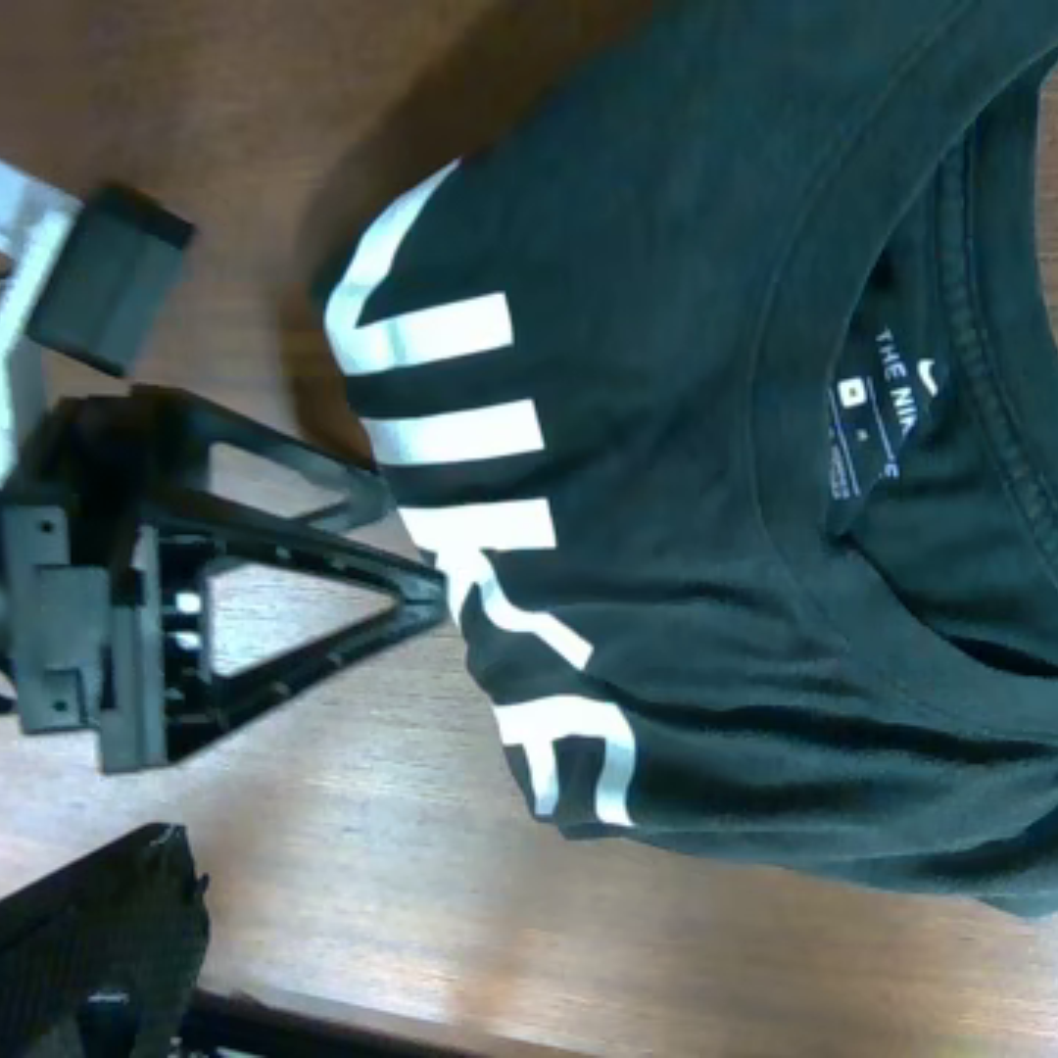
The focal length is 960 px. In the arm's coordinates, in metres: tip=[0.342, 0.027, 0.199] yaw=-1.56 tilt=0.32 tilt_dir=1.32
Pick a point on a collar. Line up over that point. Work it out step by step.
Collar: pixel (891, 442)
Spot straight below the gripper: (850, 440)
Error right in the picture ≈ 0.011 m
Error up in the picture ≈ 0.000 m
Picture right, in the arm's axes = (cos(yaw), sin(yaw)) = (cos(-1.56), sin(-1.56)) = (0.011, -1.000)
Picture up, in the arm's axes = (-sin(yaw), cos(yaw)) = (1.000, 0.011)
Move = error right × picture right + error up × picture up = 0.011 × (0.011, -1.000) + 0.000 × (1.000, 0.011) = (0.000, -0.011) m
Goal = tip + move = (0.342, 0.027) + (0.000, -0.011) = (0.342, 0.016) m
Length of the move = √(0.000² + (-0.011)²) = 0.011 m
Lined up before the move (within 0.02 m)? 0.011 < 0.02, so yes
